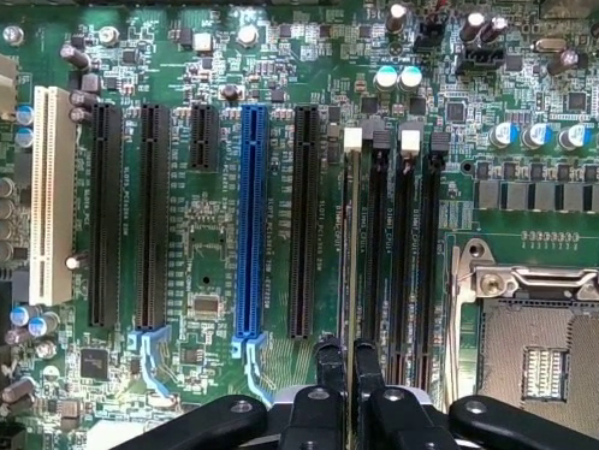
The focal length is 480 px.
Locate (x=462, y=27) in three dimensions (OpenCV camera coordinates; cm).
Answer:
(6.3, -7.7, 18.2)

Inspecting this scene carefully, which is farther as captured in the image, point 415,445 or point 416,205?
point 416,205

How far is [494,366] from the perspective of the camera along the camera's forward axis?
0.18 metres

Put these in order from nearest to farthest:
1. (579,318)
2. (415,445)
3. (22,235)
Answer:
(415,445) < (579,318) < (22,235)

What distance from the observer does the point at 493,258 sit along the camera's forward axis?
0.18m

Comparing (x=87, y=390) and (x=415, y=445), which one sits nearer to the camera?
(x=415, y=445)

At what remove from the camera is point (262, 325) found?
0.630 ft

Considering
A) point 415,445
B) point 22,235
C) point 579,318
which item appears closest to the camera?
point 415,445

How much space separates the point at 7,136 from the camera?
0.20 m

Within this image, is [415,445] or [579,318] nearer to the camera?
[415,445]

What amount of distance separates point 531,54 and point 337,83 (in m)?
0.07

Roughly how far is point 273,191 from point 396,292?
0.06 m

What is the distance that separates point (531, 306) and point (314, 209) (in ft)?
0.30

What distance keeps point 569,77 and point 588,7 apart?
0.03 m

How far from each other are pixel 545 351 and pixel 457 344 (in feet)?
0.11

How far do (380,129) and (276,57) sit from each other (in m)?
0.05

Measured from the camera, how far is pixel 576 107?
0.18m

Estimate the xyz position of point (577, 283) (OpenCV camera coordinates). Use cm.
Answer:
(10.6, 2.2, 17.7)

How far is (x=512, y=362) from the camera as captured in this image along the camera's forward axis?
181 millimetres

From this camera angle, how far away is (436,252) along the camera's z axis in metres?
0.18

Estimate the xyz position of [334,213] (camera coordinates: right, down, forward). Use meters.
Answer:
(0.014, -0.005, 0.188)

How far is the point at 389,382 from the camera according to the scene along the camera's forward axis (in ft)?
0.60

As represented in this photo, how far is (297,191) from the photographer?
18.5 centimetres
